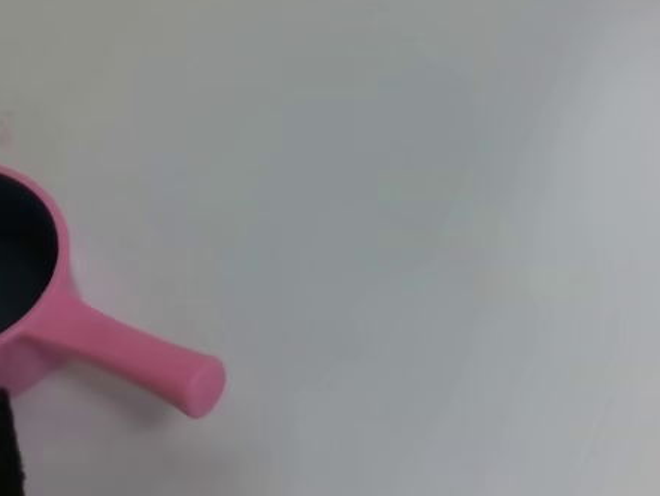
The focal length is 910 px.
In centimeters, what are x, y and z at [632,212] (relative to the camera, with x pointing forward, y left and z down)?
(44.7, -15.1, -1.7)

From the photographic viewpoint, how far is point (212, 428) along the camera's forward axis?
37.6 centimetres

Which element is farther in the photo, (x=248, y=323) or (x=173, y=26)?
(x=173, y=26)

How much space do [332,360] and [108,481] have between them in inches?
3.98

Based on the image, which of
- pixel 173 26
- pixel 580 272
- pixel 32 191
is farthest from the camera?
pixel 173 26

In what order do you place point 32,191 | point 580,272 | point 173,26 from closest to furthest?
point 32,191 → point 580,272 → point 173,26

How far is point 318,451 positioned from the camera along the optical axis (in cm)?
37.3

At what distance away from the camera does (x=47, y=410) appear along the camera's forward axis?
376 millimetres

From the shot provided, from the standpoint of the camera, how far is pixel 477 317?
16.17 inches

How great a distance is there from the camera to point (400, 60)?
0.492 meters

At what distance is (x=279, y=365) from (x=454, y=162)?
14.2cm

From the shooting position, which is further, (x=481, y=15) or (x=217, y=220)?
(x=481, y=15)

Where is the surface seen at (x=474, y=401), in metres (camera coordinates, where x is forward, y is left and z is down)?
(0.389, -0.062, 0.066)

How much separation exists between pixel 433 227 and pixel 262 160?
0.298 feet

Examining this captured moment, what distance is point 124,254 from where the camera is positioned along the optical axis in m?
0.417

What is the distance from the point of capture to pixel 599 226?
442 mm

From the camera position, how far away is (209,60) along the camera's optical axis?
0.482 metres

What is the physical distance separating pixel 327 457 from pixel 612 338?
0.142 metres

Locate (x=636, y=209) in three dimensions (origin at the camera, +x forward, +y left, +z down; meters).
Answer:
(0.449, -0.154, -0.019)

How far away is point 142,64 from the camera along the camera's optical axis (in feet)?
1.562

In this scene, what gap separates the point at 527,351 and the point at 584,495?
0.215ft

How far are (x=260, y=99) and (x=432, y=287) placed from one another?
0.448 ft

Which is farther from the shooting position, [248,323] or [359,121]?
[359,121]
